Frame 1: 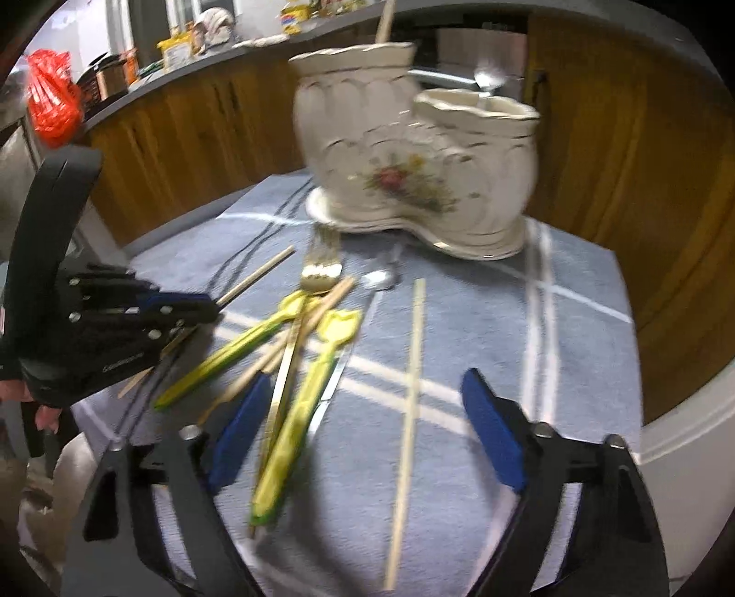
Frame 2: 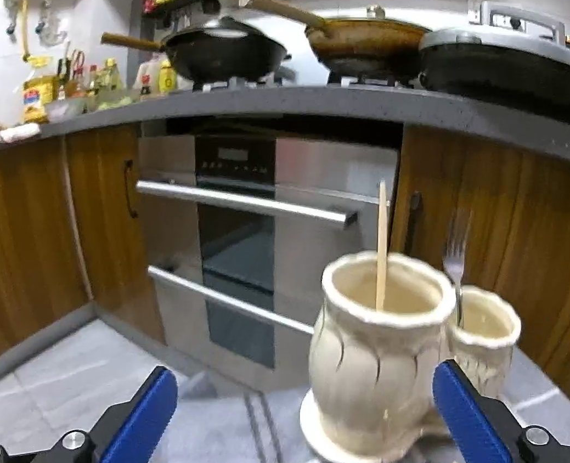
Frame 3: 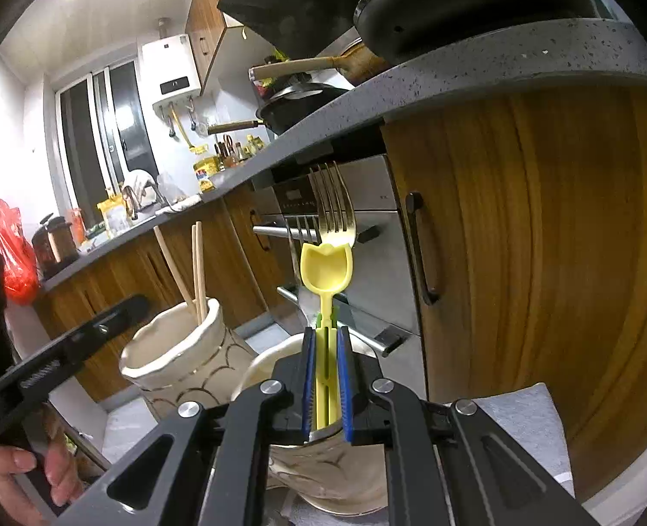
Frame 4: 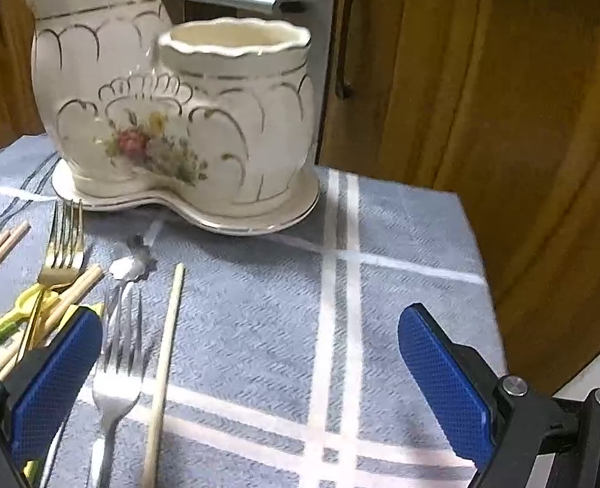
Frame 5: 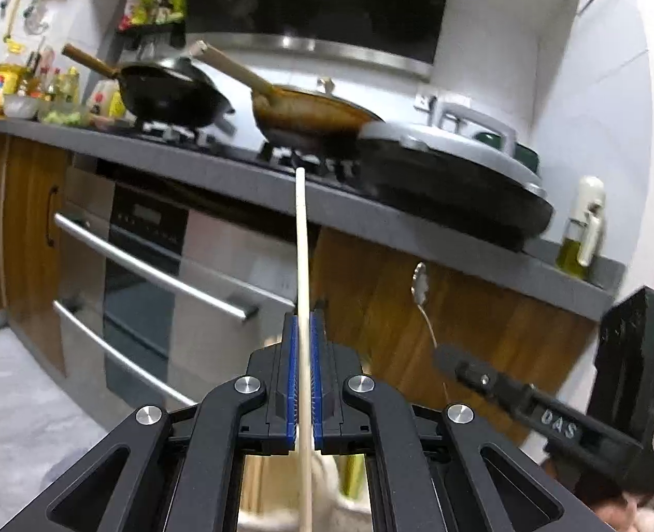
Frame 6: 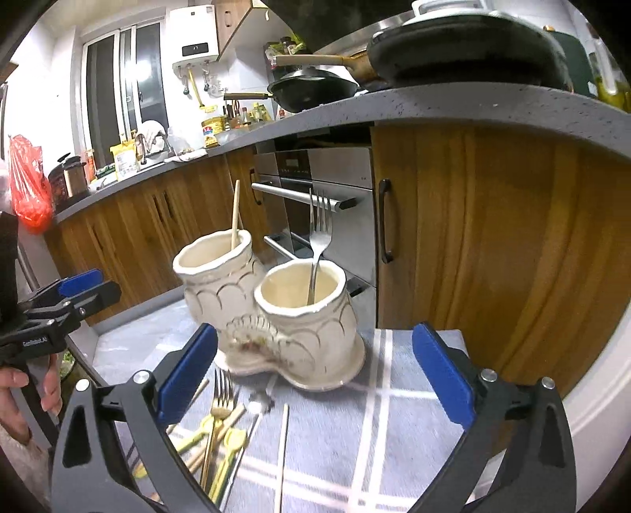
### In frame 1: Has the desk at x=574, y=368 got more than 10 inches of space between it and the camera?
no

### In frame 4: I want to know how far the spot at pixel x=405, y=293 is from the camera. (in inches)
8.3

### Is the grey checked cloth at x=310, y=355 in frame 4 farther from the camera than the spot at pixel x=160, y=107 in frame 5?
no

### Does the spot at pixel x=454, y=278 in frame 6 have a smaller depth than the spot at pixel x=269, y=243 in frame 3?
yes

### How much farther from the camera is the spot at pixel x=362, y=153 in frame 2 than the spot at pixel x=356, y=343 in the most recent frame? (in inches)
8.9

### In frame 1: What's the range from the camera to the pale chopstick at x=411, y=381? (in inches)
6.1

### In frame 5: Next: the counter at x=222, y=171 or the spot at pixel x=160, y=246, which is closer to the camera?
counter at x=222, y=171

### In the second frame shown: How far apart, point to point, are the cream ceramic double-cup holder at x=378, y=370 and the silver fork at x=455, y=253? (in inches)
5.8

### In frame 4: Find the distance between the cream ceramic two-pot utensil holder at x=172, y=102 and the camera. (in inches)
6.3

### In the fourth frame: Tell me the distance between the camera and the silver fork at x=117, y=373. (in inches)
6.0

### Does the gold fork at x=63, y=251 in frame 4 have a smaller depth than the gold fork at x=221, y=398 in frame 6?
yes

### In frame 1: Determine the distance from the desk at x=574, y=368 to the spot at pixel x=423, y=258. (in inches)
5.5

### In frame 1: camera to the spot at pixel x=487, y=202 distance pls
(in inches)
6.0

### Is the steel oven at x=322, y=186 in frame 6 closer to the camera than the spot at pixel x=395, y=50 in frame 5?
yes

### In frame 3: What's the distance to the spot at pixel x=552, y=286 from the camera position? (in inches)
7.3

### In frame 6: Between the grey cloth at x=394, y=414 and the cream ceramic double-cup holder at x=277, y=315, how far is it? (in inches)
6.0

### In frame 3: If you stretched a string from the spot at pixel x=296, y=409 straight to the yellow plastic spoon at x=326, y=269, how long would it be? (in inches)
3.5

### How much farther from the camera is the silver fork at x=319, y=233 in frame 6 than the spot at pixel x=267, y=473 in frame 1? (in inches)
4.9

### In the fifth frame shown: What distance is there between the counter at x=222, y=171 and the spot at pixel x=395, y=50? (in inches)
28.0

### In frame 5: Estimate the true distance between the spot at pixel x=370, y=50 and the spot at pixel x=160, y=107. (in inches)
24.9

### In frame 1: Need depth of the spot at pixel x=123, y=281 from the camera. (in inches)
5.6

